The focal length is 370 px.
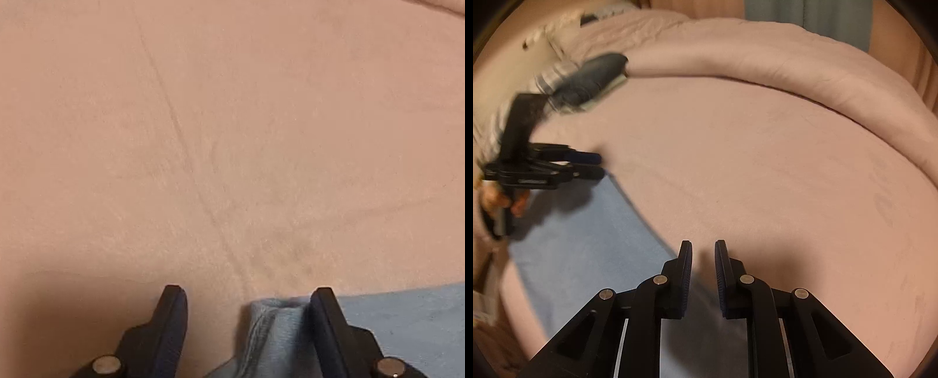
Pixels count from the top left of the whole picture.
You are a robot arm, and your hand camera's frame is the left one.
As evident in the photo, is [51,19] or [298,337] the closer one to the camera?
[298,337]

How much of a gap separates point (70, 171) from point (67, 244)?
37 millimetres

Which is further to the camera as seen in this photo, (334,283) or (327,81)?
(327,81)

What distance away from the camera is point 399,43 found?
0.307 meters

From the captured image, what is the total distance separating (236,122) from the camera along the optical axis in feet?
0.642

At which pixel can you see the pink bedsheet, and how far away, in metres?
(191, 125), 0.187 metres

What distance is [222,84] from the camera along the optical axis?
211 millimetres

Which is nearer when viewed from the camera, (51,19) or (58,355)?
(58,355)

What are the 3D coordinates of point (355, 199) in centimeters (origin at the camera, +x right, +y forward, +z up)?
(6.4, 18.4, -0.5)

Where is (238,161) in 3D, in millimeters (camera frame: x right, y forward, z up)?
(3, 180, 14)

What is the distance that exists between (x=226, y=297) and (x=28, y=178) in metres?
0.102

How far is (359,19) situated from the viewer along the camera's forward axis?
12.25 inches

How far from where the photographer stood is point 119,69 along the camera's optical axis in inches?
7.90

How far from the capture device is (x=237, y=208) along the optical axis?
6.49 inches

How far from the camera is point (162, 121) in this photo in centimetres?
18.4

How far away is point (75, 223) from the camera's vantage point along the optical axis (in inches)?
5.61

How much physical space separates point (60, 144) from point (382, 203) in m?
0.168

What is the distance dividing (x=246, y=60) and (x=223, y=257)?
138 millimetres
